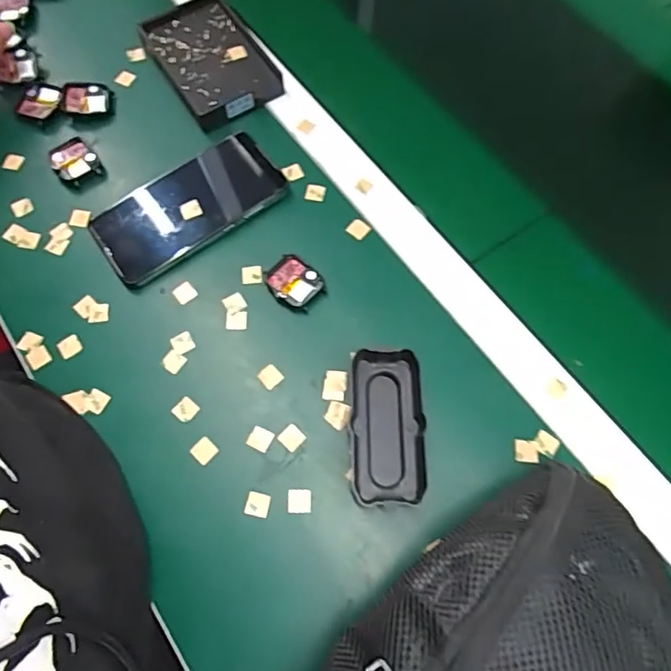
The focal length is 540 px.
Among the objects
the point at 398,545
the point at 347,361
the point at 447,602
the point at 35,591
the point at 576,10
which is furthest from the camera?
the point at 576,10

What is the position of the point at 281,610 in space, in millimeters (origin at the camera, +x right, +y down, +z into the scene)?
(-36, 183, 364)

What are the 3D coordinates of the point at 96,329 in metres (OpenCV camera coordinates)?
(-0.193, -0.005, 0.431)

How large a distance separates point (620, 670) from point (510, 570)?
6.8 cm

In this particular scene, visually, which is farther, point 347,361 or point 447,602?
point 347,361

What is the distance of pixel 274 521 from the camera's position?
0.384 metres

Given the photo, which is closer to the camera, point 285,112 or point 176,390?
point 176,390

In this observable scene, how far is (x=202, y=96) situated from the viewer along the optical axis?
50.1cm

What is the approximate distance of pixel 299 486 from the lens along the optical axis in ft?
1.285

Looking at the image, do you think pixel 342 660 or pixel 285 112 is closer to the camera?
pixel 342 660

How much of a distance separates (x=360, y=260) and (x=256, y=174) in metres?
0.122

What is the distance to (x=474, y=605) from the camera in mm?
295

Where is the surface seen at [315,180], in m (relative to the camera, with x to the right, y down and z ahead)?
(-0.019, -0.141, 0.485)

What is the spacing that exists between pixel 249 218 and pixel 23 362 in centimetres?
21.6

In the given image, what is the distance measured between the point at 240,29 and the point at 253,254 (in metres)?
0.249

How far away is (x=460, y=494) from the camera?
15.61 inches

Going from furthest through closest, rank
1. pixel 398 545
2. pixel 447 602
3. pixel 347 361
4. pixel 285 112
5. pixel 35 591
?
pixel 285 112, pixel 347 361, pixel 398 545, pixel 447 602, pixel 35 591

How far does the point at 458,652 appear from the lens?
0.925ft

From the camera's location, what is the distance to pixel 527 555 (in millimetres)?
304

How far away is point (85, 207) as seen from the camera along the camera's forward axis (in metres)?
0.465

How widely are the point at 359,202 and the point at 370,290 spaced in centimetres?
9.0

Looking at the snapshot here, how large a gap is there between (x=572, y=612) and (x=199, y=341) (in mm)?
304

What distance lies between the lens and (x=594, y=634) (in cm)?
29.1
